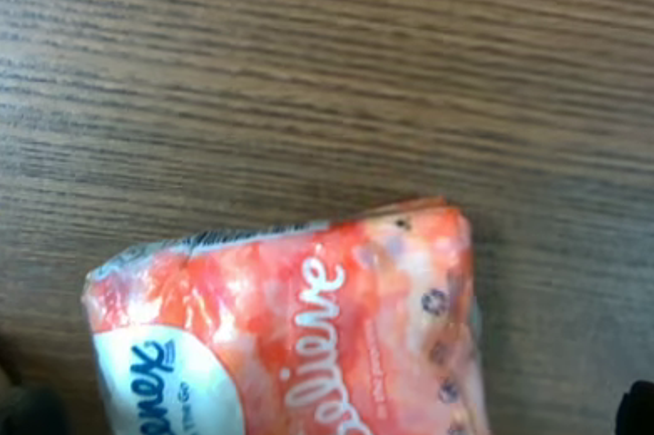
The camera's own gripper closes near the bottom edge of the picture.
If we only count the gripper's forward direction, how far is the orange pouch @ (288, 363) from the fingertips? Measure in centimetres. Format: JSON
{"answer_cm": 0.6}
